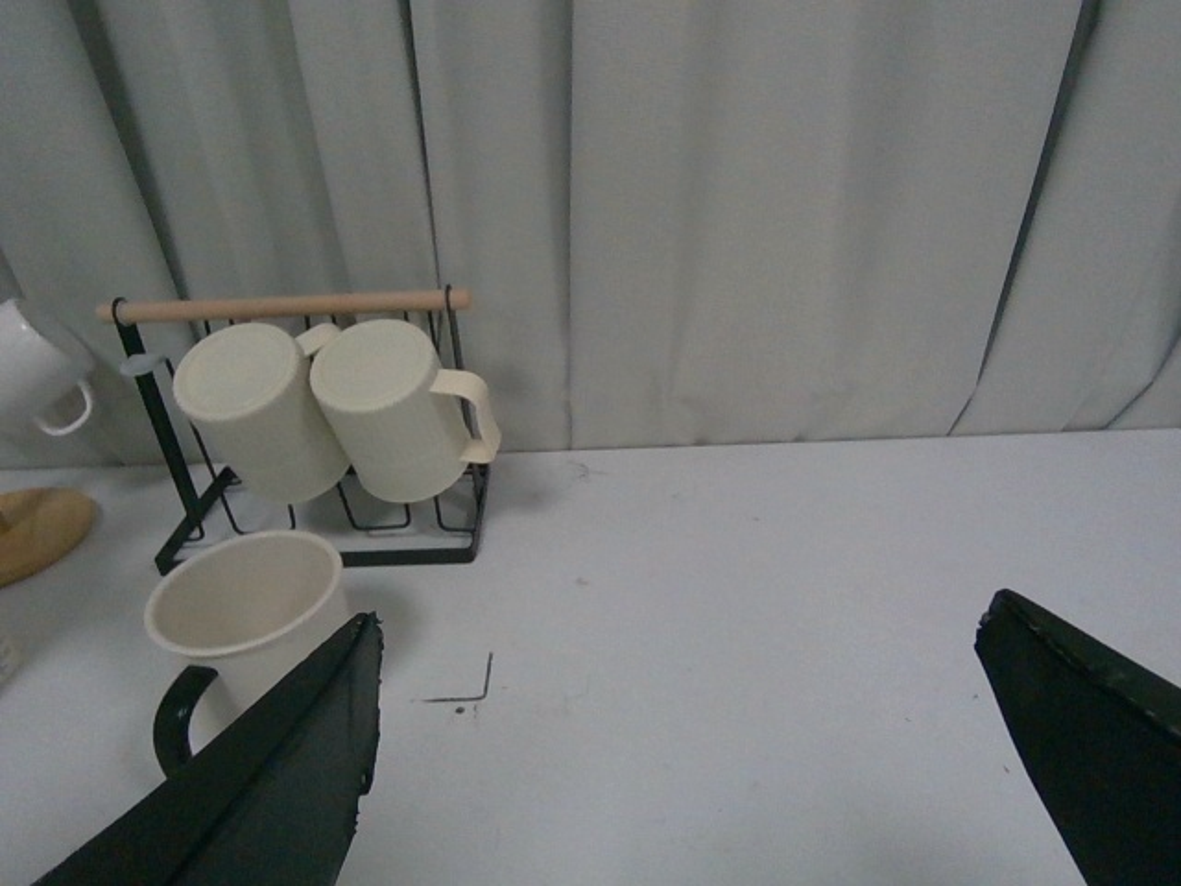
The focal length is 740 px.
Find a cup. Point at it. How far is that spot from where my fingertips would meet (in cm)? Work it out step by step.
Where the fingertips would meet: pixel (648, 617), depth ≈ 10.0 cm
Cup: pixel (388, 397), depth ≈ 42.1 cm
Forward = object depth - fingertip depth = 42.1 - 10.0 = 32.1 cm
Right of the fingertips ≈ -12.4 cm
Down from the fingertips ≈ -5.4 cm
Total distance = sqrt(forward^2 + right^2 + down^2) = sqrt(32.1^2 + (-12.4)^2 + (-5.4)^2) = 34.8 cm
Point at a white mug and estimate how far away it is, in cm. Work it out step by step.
Pixel: (47, 360)
Edges: (47, 314), (47, 432)
Apparent size = 432 - 314 = 118 px
Physical size ≈ 8.2 cm
Depth = focal length * physical size / apparent size = 740 * 8.2 / 118 = 51.4 cm
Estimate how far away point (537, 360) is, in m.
0.583
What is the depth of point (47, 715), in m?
0.413
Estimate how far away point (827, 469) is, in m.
0.619
